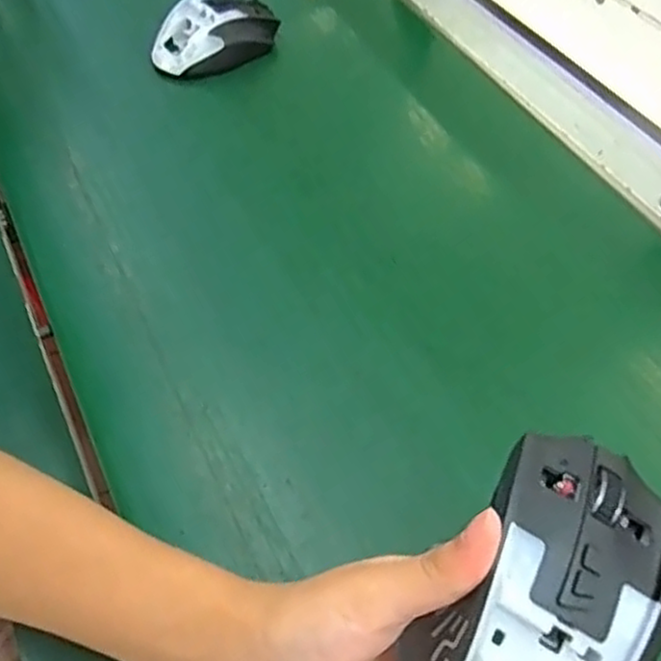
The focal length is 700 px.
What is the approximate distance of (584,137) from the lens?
0.55 m

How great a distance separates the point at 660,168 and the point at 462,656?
0.43 meters

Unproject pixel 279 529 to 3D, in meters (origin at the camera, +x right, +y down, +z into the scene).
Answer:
(-0.026, 0.098, 0.352)

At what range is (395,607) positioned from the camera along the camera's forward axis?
230mm

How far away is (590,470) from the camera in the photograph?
0.817ft

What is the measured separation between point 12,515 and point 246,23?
452 millimetres

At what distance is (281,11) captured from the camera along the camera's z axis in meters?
0.85

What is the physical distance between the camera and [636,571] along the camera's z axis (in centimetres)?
23.2

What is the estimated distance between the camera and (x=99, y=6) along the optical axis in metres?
0.80

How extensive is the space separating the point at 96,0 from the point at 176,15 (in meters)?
0.30

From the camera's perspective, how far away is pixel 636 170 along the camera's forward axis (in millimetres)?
528

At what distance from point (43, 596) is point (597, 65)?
549mm

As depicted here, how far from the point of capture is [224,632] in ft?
0.82

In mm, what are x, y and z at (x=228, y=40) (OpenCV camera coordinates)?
(-87, -244, 573)

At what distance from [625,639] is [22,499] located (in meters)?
0.23

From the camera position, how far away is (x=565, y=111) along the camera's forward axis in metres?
0.57

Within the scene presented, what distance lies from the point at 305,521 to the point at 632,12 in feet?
1.47

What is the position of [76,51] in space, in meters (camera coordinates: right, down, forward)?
(-0.323, -0.354, 0.851)
